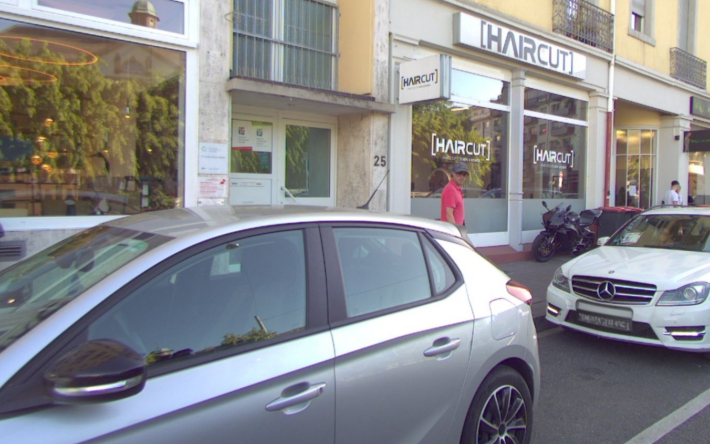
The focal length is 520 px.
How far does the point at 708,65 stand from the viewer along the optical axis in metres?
14.8

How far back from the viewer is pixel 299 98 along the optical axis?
6974 mm

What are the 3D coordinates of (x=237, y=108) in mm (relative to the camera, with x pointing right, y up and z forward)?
(-1620, 1520, 7343)

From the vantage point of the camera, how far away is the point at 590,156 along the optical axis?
459 inches

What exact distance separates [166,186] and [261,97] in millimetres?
1734

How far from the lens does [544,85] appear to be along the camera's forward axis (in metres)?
10.4

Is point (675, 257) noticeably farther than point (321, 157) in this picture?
No

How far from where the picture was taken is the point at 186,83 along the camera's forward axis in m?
6.03

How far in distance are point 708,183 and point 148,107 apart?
17.6 m

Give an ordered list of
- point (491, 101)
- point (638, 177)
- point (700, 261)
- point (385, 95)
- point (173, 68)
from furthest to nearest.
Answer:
point (638, 177) → point (491, 101) → point (385, 95) → point (173, 68) → point (700, 261)

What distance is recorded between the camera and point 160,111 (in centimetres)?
752

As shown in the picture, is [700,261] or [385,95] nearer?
[700,261]

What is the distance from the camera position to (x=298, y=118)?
790 cm

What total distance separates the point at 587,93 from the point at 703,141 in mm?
5387

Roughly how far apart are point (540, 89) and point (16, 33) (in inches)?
403

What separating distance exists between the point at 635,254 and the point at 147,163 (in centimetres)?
674

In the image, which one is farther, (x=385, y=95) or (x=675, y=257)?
(x=385, y=95)

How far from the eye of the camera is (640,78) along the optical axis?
12.5 meters

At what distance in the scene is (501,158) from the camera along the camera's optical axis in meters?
9.75

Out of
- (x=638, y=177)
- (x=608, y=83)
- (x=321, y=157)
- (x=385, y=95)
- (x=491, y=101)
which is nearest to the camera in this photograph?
(x=385, y=95)

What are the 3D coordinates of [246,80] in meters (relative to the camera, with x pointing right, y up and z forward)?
(-1.28, 1.61, 6.24)

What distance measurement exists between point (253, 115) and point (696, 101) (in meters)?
13.8

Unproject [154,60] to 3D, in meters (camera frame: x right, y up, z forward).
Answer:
(-2.91, 2.27, 7.76)
